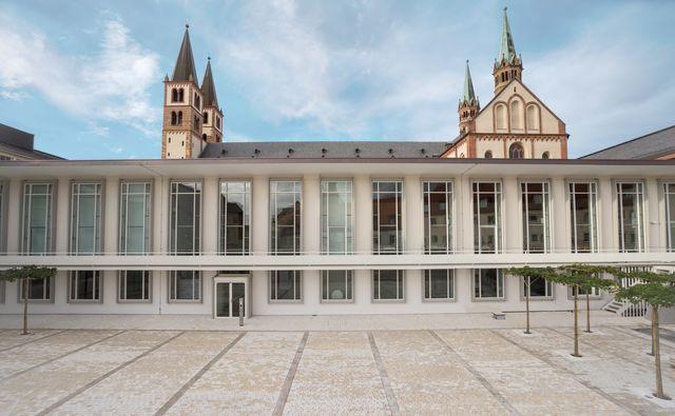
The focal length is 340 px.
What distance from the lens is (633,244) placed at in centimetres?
1822

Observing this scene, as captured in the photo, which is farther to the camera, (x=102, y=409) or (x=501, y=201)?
(x=501, y=201)

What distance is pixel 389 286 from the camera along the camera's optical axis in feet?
57.3

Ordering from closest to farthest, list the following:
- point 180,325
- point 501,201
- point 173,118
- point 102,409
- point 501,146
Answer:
point 102,409, point 180,325, point 501,201, point 501,146, point 173,118

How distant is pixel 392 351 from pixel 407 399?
362cm

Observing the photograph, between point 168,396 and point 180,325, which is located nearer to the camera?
point 168,396

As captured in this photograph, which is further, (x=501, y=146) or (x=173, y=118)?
(x=173, y=118)

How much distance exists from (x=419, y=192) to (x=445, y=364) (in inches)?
364

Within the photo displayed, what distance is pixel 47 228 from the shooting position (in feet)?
58.4

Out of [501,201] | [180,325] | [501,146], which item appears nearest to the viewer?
[180,325]

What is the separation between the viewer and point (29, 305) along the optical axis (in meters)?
17.5

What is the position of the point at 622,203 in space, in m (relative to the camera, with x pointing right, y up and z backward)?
(15.11, 0.22, -18.25)

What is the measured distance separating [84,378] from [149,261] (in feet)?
24.8

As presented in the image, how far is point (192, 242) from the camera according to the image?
17625mm

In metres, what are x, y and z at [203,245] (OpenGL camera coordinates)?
(-6.84, -1.93, -17.53)

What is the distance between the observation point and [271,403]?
8.12 metres

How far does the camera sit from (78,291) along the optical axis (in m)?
17.6

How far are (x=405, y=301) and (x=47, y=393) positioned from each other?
13.8m

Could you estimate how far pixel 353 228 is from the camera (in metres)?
17.7

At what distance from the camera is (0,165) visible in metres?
15.7

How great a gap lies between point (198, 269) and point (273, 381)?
872 centimetres

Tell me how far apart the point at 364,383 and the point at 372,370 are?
3.37 ft

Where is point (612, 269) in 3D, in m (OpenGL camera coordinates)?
(11.51, -2.56, -14.44)
